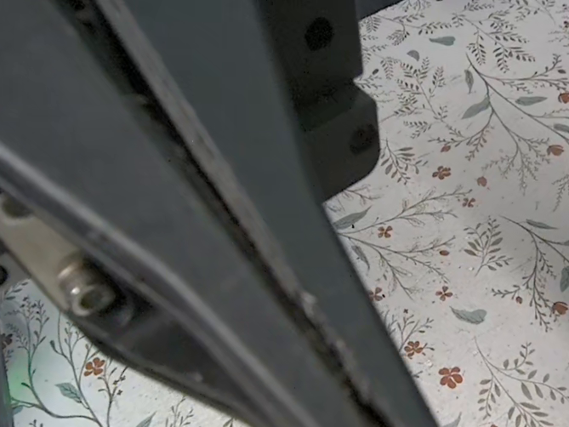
Please tell me the depth of the surface at (55, 1) as seen from the camera. Use centimeters. Just the number.

8.0

How much distance separates the camera from the surface at (377, 366) in centimeters? Just the number.

6.1

In this picture, how far from the camera is the surface at (522, 423) in centimeters? Just the number.

33.1

